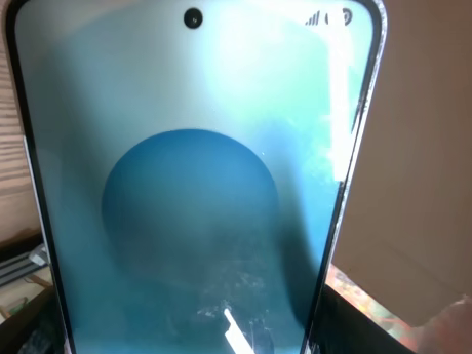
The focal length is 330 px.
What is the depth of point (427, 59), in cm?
72.5
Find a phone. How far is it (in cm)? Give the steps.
Pixel: (194, 97)
Edges: (35, 184), (348, 184)
Apparent size = 348 - 35 = 313 px
Actual size: about 6.9 cm
Depth = focal length * actual size / apparent size = 330 * 6.9 / 313 = 7.3 cm
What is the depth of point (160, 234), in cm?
7.8
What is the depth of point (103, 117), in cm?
6.8
